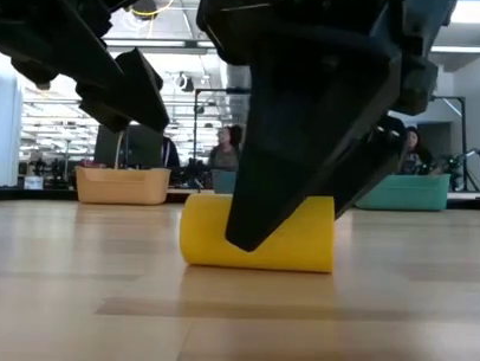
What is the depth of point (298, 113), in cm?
12.7
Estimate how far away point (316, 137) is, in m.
0.12
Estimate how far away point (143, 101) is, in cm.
25.1
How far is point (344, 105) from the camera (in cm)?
11.6
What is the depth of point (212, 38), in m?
0.20
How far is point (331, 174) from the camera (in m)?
0.19
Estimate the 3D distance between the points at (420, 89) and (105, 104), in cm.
19.4
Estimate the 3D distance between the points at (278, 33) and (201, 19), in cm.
7.5
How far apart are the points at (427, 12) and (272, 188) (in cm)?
8.6
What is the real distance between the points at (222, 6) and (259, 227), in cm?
10.6
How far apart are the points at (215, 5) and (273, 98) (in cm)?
7.3
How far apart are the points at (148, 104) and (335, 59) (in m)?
0.15
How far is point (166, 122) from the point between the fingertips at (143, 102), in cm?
2.6
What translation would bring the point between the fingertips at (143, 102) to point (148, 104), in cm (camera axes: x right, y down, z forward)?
-0.5, -0.2, 3.1
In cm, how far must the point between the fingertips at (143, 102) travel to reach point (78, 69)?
3.8
